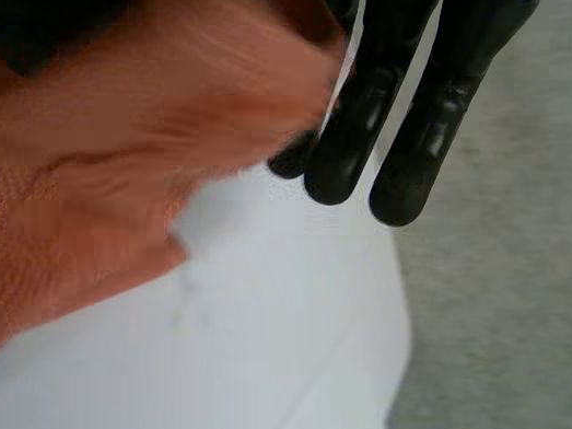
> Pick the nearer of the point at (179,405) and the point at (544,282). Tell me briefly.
Going with the point at (179,405).
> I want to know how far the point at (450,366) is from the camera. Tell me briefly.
Around 57.1 centimetres.
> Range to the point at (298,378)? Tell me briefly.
Estimated at 28.7 centimetres.
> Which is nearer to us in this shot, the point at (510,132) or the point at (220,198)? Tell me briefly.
I'd say the point at (220,198).
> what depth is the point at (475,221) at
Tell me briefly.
Estimated at 51.5 centimetres.
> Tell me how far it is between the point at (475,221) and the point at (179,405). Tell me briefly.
42.8 centimetres or so.
